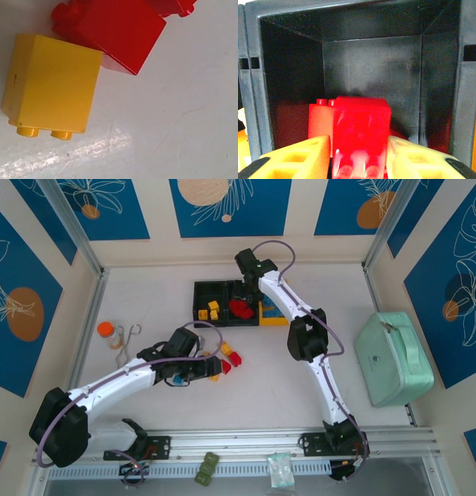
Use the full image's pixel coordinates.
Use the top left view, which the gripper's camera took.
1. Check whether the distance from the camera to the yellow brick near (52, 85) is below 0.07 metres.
no
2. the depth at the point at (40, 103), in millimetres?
I'd estimate 133 millimetres.
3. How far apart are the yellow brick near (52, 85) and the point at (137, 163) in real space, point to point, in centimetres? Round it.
Estimated: 10 centimetres.
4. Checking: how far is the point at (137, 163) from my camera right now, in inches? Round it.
8 inches, roughly.
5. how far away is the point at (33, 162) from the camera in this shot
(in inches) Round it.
It's 7 inches away.
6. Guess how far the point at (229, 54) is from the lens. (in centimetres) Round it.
23 centimetres from the camera.
